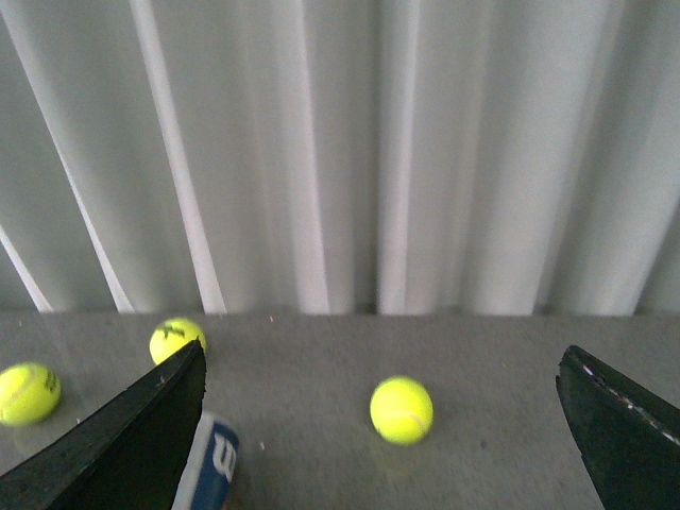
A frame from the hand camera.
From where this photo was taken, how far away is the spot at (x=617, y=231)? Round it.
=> About 59 cm.
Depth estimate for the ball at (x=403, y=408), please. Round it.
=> About 44 cm.
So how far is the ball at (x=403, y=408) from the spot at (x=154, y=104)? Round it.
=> About 47 cm.
